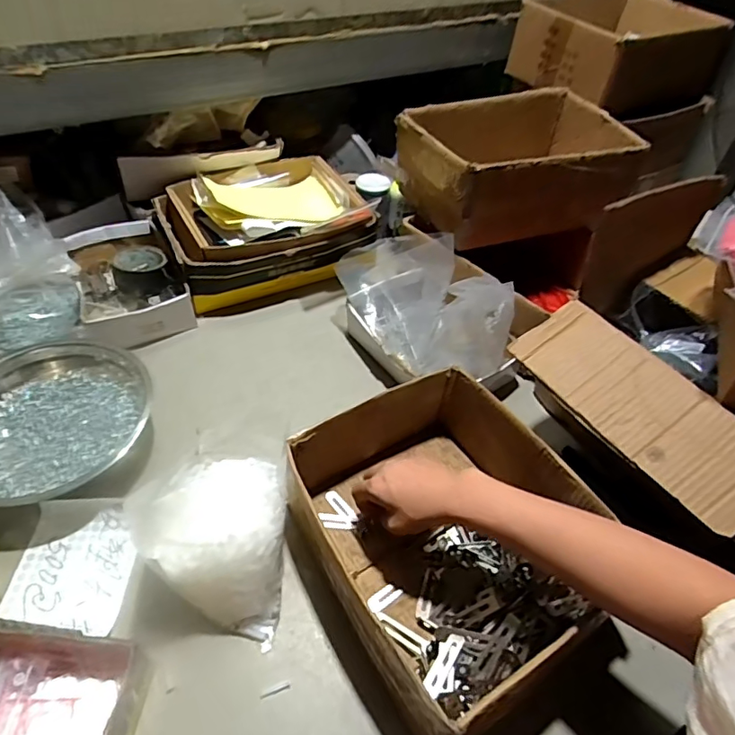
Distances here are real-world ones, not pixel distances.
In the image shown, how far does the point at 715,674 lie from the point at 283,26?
0.951 m

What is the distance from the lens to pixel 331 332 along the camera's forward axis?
0.867m

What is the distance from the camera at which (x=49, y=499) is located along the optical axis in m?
0.608

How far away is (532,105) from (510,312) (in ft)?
1.598

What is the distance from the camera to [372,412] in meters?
0.635

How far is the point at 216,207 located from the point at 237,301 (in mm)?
155

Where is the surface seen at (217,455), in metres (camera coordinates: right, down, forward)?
(-0.175, 0.103, 0.610)

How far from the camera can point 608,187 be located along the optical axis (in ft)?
2.781

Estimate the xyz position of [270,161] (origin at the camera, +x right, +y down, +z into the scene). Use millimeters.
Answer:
(-181, -386, 972)

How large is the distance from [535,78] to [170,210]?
0.722 m

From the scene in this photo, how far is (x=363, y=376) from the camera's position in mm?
799

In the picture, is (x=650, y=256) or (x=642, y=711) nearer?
(x=642, y=711)

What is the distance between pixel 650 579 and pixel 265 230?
725 mm

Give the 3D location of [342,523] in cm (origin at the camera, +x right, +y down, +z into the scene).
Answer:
(-3.0, 18.8, 62.7)

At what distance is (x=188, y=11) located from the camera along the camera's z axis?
750mm

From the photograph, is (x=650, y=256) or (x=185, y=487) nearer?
(x=185, y=487)

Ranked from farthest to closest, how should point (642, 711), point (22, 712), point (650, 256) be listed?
1. point (650, 256)
2. point (642, 711)
3. point (22, 712)

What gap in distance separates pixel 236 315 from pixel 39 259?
0.299 metres

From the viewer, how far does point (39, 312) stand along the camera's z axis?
0.773m

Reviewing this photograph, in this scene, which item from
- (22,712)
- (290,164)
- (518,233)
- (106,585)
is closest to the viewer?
(22,712)

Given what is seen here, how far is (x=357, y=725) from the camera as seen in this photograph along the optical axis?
1.644ft

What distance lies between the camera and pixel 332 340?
2.818 ft
